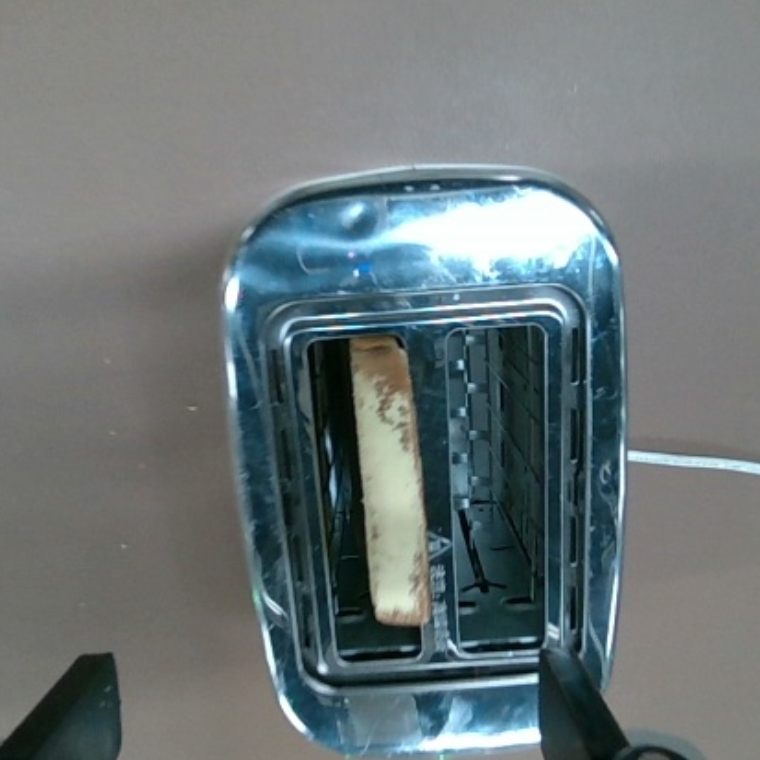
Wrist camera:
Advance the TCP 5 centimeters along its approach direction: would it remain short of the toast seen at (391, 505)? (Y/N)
Y
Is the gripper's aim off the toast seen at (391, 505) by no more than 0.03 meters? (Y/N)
Y
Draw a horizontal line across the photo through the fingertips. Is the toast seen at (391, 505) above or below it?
above
